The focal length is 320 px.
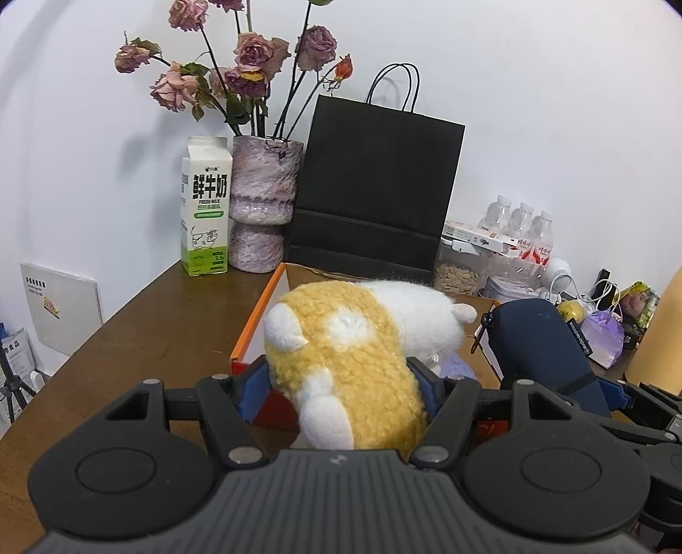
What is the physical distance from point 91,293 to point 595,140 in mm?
1386

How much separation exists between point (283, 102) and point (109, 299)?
0.68m

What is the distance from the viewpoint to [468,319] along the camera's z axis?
0.538ft

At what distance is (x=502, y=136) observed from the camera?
55.0 centimetres

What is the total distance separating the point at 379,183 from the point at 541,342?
401 millimetres

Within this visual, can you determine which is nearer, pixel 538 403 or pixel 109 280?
pixel 538 403

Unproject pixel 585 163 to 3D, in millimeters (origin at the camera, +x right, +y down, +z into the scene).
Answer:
(590, -290, 552)

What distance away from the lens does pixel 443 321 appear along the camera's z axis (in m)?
0.16

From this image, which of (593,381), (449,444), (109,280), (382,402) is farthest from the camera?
(109,280)

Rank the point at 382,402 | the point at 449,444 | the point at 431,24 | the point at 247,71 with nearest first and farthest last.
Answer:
the point at 449,444
the point at 382,402
the point at 247,71
the point at 431,24

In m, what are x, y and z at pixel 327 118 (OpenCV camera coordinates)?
(-0.018, -0.267, 0.465)

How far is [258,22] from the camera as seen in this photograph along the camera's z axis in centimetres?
46.5

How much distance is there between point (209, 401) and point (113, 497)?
0.05 meters

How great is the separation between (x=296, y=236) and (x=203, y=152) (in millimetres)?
214

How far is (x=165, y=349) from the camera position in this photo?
1.056 feet

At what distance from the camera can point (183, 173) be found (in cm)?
45.6

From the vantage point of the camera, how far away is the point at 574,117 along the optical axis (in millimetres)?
511

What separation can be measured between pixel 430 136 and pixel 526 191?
11.70 inches

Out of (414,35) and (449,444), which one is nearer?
(449,444)

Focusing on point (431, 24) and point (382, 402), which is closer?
point (382, 402)

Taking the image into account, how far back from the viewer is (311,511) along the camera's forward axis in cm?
4.4

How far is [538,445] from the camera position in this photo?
0.177ft

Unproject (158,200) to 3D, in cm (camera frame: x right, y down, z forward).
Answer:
(-40.4, -18.6, 61.3)
